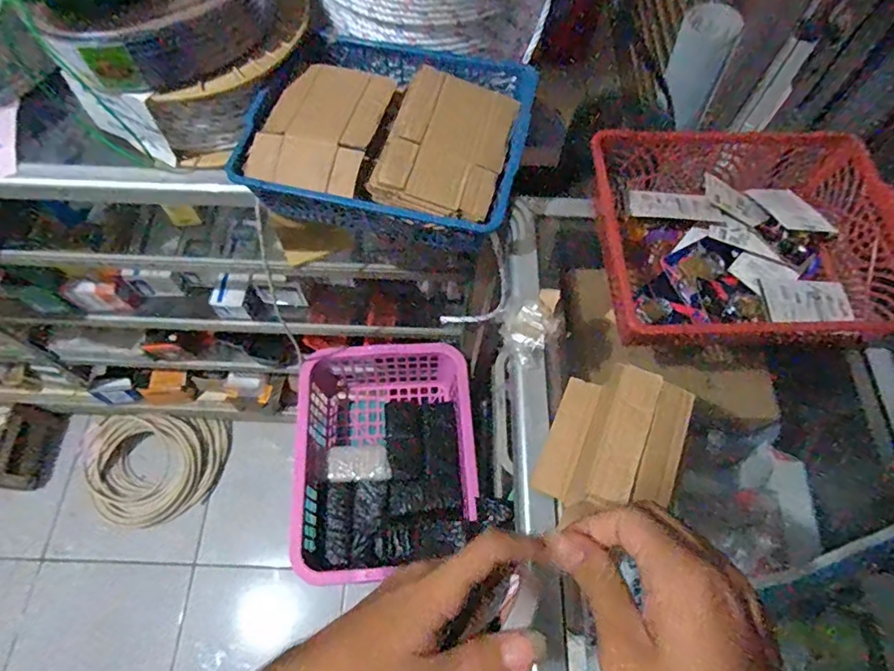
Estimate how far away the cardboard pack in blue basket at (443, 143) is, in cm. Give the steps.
Opposite edges: (469, 81), (419, 211)
Actual size ≈ 15.4 cm
Apparent size = sqrt((469 - 419)^2 + (211 - 81)^2) = 139 px
Focal length ≈ 520 px
Depth = focal length * actual size / apparent size = 520 * 15.4 / 139 = 57.6 cm
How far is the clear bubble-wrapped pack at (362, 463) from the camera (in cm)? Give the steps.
Opposite edges: (326, 467), (389, 465)
Actual size ≈ 12.1 cm
Apparent size = sqrt((389 - 326)^2 + (467 - 465)^2) = 63 px
Depth = focal length * actual size / apparent size = 520 * 12.1 / 63 = 99.9 cm
